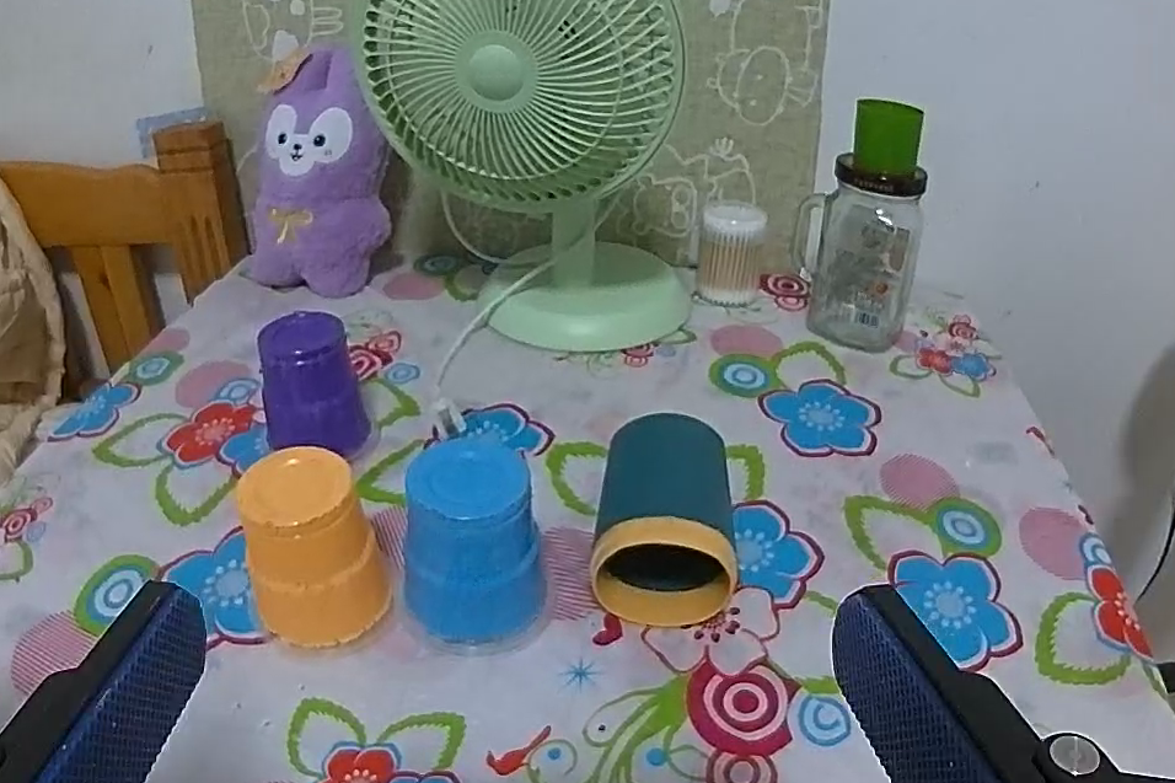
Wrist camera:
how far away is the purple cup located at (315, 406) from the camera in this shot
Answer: Around 0.431 m.
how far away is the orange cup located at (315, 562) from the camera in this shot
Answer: Around 0.305 m.
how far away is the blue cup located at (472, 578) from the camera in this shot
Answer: Around 0.312 m.
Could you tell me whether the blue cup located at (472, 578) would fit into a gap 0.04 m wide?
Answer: No.
